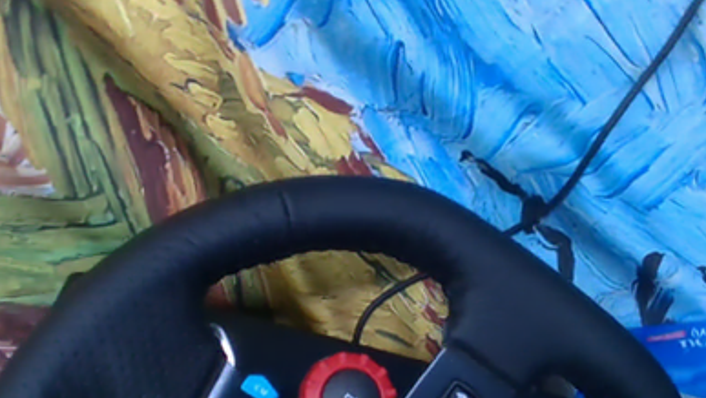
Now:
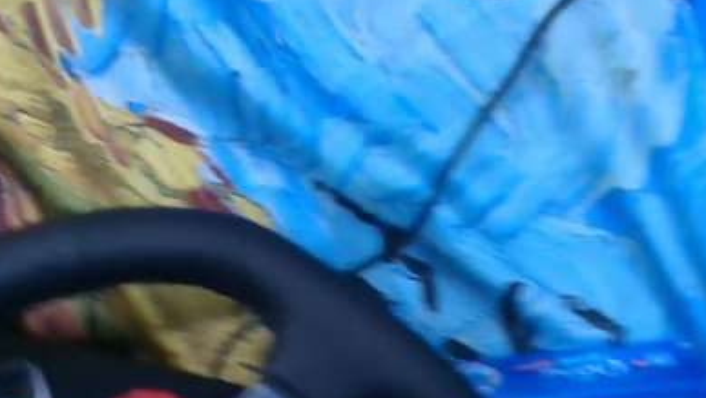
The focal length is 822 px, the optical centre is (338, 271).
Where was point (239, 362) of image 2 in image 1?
[376, 329]
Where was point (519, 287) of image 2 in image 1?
[657, 258]
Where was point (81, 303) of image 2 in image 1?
hidden
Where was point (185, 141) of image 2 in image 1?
[339, 111]
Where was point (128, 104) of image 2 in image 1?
[288, 75]
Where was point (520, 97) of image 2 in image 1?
[671, 68]
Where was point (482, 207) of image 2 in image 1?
[627, 177]
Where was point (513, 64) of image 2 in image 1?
[669, 36]
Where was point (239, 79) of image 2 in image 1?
[403, 49]
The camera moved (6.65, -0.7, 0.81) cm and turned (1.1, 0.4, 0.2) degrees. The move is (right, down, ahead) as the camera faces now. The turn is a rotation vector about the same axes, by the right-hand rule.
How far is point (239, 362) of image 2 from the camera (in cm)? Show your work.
Match in image 1: (376, 329)
Lens distortion: small
Without the rotation = (376, 329) rotated by (-1.1, -0.4, -0.2) degrees = (371, 345)
Shift in x = 371 - 239 = 132 px
Pixels from centre = 371 - 338 = 33 px
Depth = (focal length * move right - pixels from centre * move ahead) / shift = (822 * 6.65 - 33 * 0.81) / 132 = (5466.3 - 26.73) / 132 = 5439.57 / 132 = 41.2 cm
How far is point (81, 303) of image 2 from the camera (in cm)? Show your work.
Match in image 1: hidden, so can't triangulate
Depth ~ 39.8 cm
